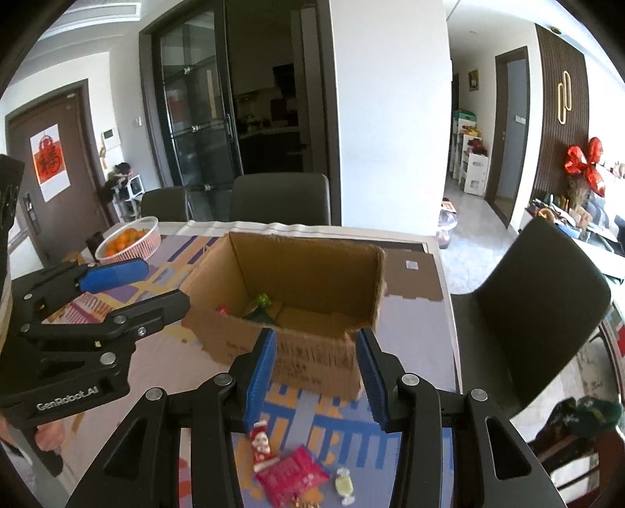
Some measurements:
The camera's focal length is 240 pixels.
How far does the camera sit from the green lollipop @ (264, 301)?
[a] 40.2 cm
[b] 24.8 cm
[a] 40.2 cm
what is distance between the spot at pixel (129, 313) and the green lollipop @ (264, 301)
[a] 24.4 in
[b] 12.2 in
[b] 12.2 in
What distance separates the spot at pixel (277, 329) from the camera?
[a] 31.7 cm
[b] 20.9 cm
[b] 20.9 cm
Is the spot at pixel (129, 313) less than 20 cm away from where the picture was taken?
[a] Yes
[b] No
[a] Yes
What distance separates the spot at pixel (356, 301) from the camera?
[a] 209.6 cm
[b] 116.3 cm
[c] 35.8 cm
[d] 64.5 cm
[c] 35.8 cm
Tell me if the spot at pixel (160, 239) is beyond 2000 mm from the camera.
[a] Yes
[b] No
[b] No
